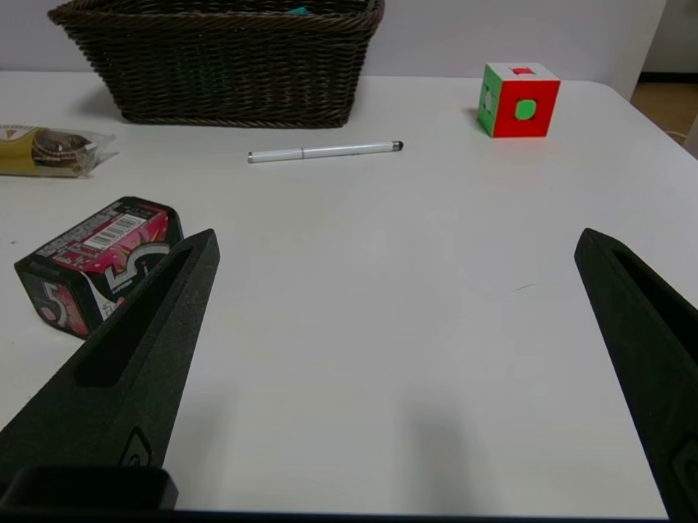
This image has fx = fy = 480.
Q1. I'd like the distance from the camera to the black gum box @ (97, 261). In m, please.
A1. approximately 0.230m

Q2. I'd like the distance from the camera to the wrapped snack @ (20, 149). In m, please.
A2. approximately 0.369m

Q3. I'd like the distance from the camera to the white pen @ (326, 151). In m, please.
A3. approximately 0.420m

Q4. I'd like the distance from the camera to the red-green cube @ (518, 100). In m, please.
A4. approximately 0.443m

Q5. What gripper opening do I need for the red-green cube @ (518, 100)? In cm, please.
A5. approximately 7.4cm

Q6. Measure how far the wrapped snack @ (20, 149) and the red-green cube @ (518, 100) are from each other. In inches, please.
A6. approximately 16.8in

